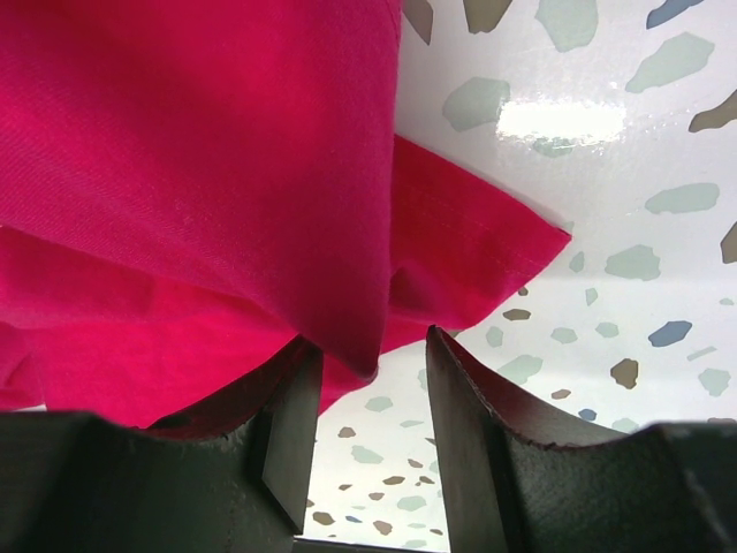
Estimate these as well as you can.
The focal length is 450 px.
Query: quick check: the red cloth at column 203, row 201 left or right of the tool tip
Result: Left.
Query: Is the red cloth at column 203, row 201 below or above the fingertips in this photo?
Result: Above.
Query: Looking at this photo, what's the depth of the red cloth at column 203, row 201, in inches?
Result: 4.1 inches.
